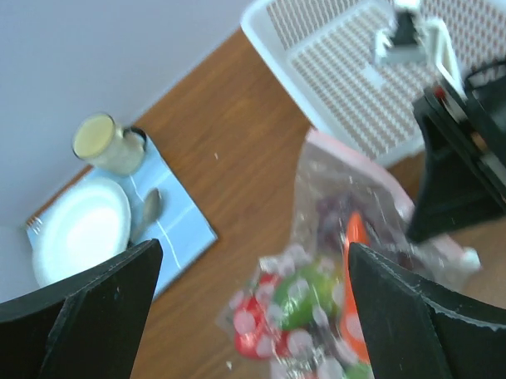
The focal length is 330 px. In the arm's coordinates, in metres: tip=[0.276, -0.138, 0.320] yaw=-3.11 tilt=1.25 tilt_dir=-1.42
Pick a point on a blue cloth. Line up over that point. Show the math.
Blue cloth: at (184, 232)
Where the gripper would land: (343, 298)
Error right in the picture ≈ -0.241 m
Error up in the picture ≈ 0.107 m
Picture right, in the arm's axes = (cos(yaw), sin(yaw)) = (cos(-3.11), sin(-3.11)) = (-1.000, -0.032)
Picture up, in the arm's axes = (-sin(yaw), cos(yaw)) = (0.032, -1.000)
Move = error right · picture right + error up · picture up = -0.241 · (-1.000, -0.032) + 0.107 · (0.032, -1.000) = (0.244, -0.099) m
New position = tip + move = (0.276, -0.138) + (0.244, -0.099) = (0.520, -0.237) m
Distance to move = √(0.244² + (-0.099)²) = 0.263 m
Already lined up (within 0.02 m)? 0.263 ≥ 0.02, so no
